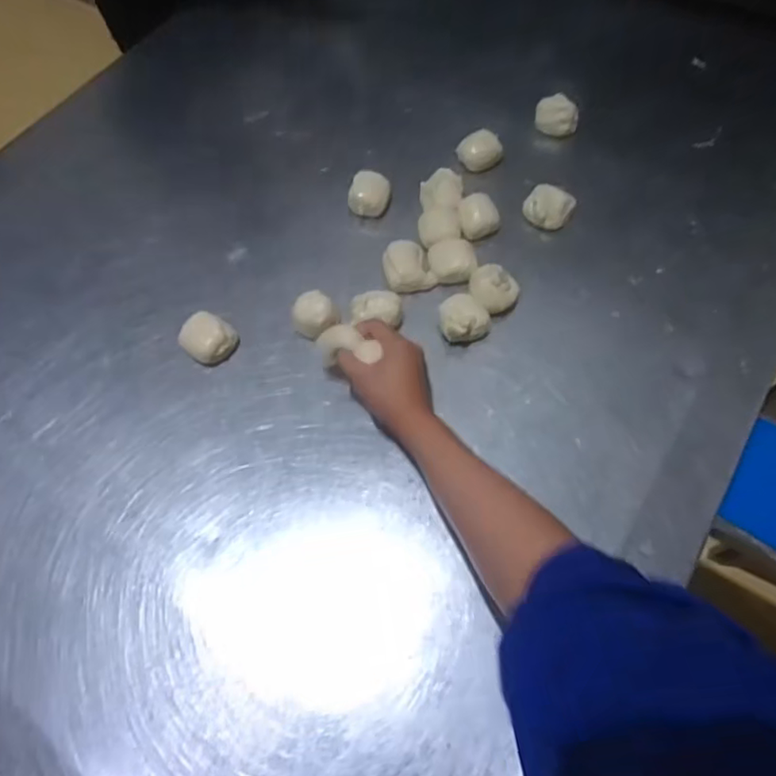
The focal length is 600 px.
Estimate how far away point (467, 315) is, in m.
0.686
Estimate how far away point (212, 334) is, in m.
0.690
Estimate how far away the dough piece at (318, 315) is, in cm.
71.6
